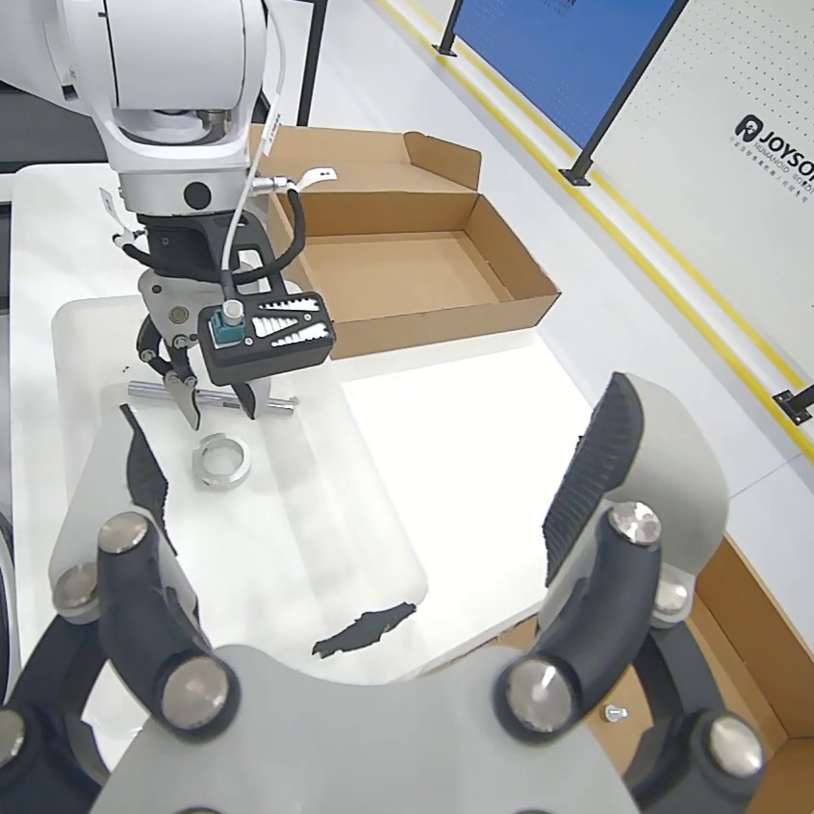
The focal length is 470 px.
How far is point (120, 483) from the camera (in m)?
0.092
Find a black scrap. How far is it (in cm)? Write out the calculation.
Position in the image: (366, 627)
Endpoints: (321, 658), (409, 603)
Size in pixels = √((409 - 321)² + (658 - 603)²) = 104 px
Real size ≈ 6.2 cm
Depth = focal length · real size / size in pixels = 470 · 6.2 / 104 = 28.0 cm
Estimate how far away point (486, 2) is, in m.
2.751
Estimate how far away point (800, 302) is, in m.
1.763
